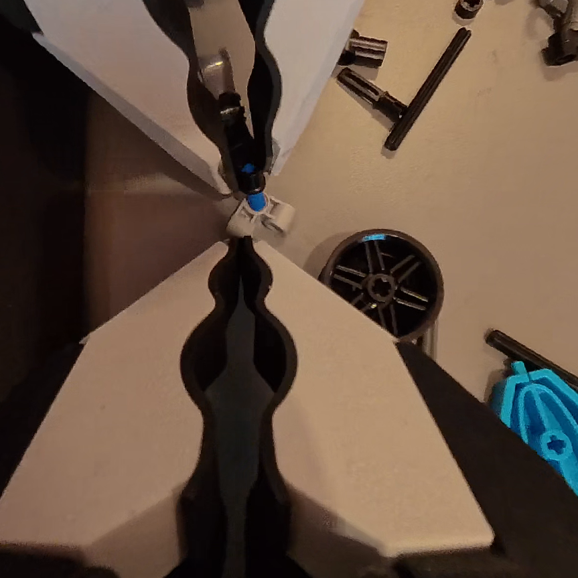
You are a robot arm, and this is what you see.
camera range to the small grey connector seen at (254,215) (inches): 6.2
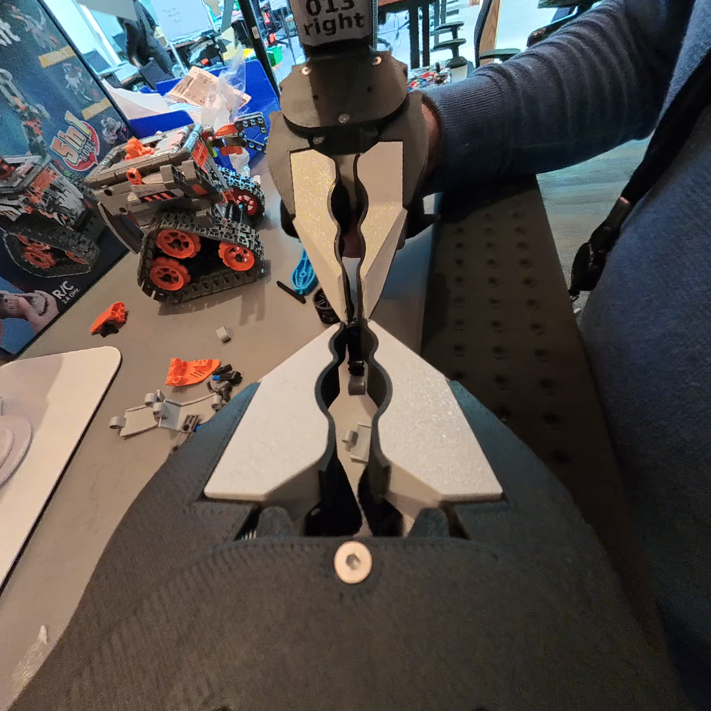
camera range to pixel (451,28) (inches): 96.1
